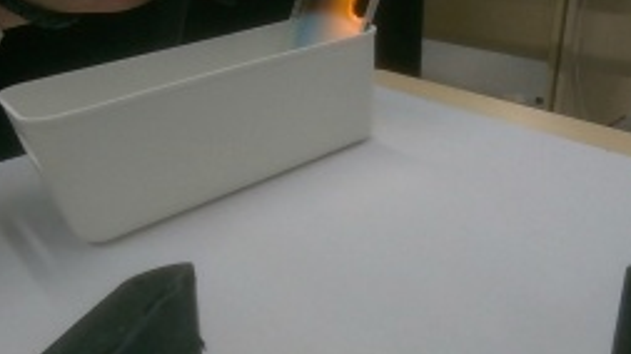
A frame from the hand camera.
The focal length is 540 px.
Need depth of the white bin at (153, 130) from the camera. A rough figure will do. Approx. 0.36 m
